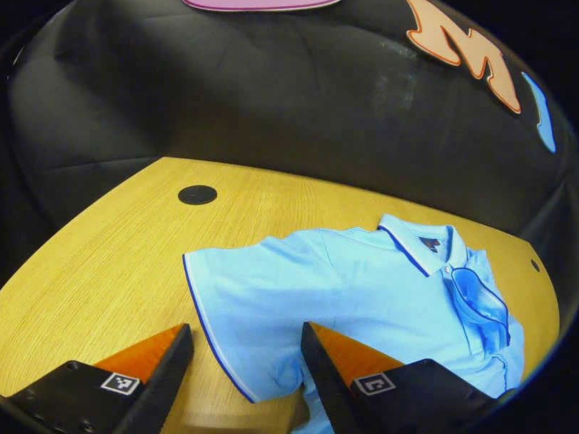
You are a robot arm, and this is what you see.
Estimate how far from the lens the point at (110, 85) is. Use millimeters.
roughly 240 millimeters
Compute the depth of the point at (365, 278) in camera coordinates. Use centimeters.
roughly 19.3 centimeters
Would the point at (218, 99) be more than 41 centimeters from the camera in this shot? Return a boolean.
false
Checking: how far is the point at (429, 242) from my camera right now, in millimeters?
roughly 278 millimeters
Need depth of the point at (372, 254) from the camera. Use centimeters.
roughly 22.3 centimeters
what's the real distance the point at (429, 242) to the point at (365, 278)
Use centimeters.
roughly 15.6 centimeters
